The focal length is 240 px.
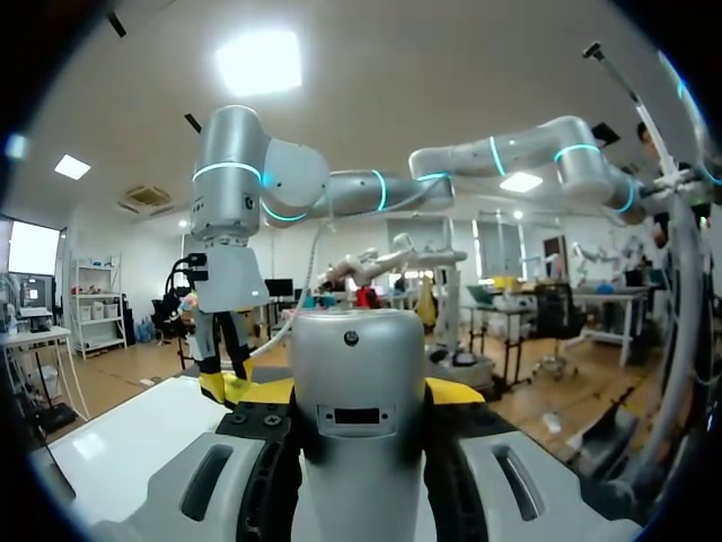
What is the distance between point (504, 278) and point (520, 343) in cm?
287.8

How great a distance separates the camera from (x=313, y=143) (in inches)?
96.26

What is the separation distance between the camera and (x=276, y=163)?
28.9 cm

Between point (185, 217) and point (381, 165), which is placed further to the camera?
point (185, 217)

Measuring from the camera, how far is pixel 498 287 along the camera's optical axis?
4339mm

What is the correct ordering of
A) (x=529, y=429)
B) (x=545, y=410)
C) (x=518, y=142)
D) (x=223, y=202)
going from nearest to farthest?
(x=223, y=202) → (x=518, y=142) → (x=529, y=429) → (x=545, y=410)

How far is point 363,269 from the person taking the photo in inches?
60.42

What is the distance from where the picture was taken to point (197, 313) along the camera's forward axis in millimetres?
242

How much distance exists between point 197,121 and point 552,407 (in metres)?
3.964

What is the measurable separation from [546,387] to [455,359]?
957 mm

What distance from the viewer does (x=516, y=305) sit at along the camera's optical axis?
183.8 centimetres

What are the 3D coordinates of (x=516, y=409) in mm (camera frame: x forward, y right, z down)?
(1349, 1129, 980)

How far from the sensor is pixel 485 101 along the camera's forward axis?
1610 mm

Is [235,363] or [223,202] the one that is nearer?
[223,202]

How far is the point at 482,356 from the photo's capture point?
1.858m

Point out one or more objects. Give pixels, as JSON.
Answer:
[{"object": "probe", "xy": [357, 372]}]

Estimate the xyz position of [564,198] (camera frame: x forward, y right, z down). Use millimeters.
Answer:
(3527, 4174, -1714)

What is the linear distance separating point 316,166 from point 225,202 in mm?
154
